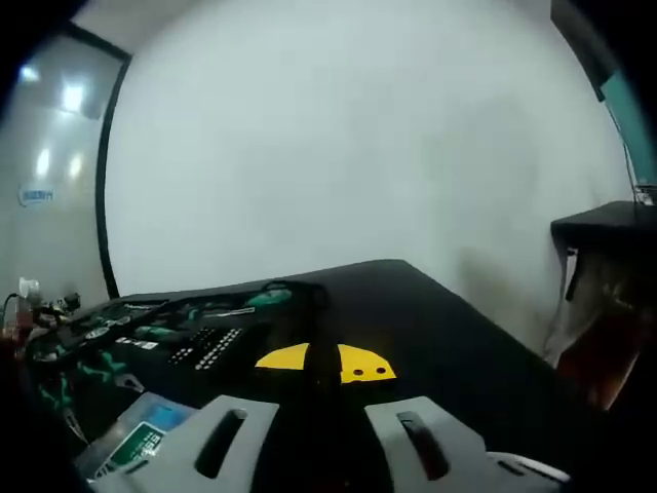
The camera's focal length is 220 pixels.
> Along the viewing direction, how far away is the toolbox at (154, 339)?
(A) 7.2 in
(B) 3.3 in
A
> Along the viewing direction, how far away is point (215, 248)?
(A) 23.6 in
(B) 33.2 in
A
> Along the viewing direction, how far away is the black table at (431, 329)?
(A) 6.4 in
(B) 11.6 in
A
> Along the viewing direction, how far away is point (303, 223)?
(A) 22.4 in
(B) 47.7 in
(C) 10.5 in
A
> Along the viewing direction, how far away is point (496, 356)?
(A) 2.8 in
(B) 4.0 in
B
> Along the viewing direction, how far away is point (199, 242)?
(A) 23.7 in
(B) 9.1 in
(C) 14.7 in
A
